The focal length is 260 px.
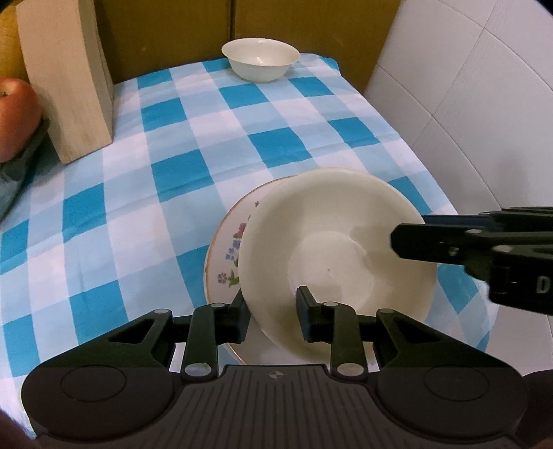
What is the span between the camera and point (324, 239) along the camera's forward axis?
0.567 ft

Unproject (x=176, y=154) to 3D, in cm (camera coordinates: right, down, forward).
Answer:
(-10.6, -8.4, 25.0)

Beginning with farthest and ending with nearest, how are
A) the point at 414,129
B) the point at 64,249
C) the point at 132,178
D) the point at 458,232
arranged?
the point at 414,129
the point at 132,178
the point at 64,249
the point at 458,232

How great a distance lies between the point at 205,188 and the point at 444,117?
1.614ft

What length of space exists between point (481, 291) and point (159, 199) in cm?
36.4

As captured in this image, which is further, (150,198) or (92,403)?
(150,198)

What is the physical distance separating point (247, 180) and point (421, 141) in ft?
1.524

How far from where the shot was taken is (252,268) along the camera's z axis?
0.441 feet

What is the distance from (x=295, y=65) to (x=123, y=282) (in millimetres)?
416

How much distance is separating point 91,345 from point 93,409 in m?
0.028

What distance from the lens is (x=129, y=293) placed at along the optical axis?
7.13 inches

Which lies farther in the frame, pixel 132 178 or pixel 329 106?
pixel 329 106

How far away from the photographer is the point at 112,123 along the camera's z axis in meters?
0.263

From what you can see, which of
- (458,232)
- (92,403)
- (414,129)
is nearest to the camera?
(92,403)

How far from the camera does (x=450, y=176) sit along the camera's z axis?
0.455 metres

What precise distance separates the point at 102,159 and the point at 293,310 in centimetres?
26.0

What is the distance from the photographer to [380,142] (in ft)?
1.012

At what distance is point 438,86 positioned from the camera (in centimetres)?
38.8

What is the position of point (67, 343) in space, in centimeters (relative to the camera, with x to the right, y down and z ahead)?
(-17.7, 9.2, 15.0)

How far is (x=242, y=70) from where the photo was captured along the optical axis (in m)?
0.303

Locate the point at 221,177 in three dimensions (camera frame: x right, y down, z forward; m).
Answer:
(-0.054, -0.055, 0.243)

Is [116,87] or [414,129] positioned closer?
[116,87]

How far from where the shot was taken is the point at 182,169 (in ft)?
0.794
